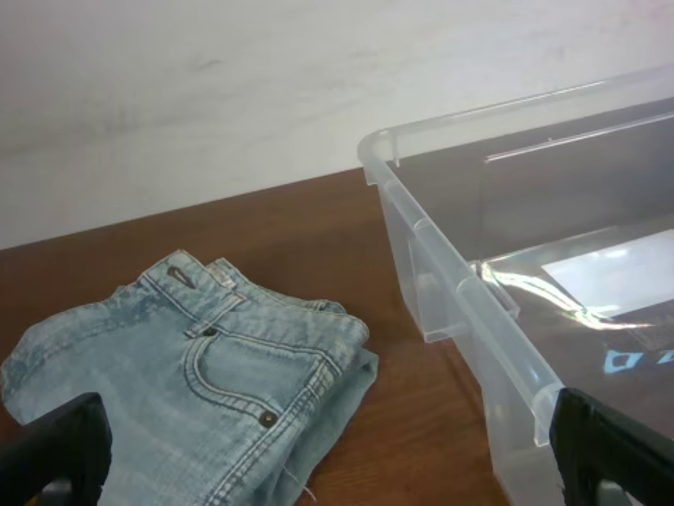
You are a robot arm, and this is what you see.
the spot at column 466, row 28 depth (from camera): 0.569 m
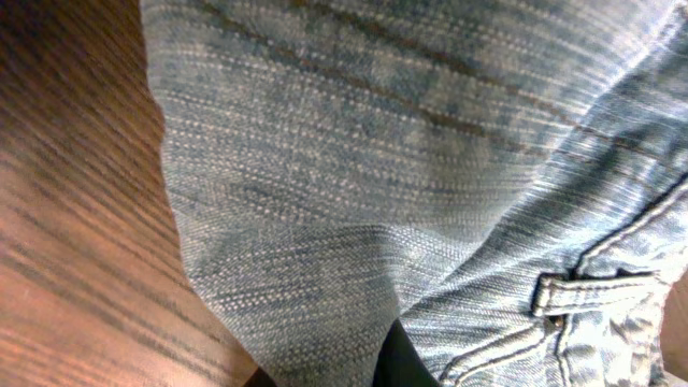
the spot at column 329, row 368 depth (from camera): 0.074 m
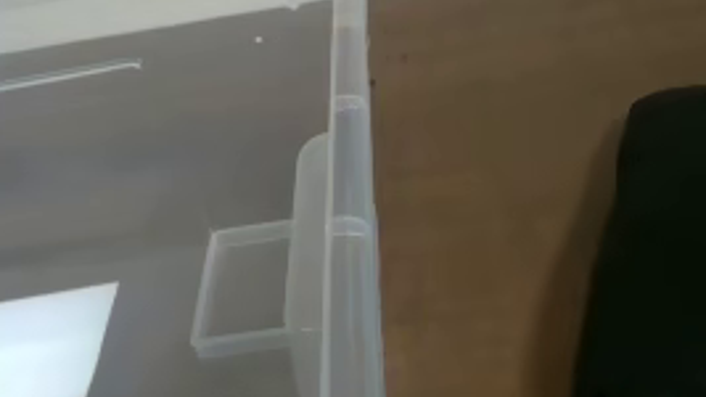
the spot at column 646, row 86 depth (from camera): 0.453 m
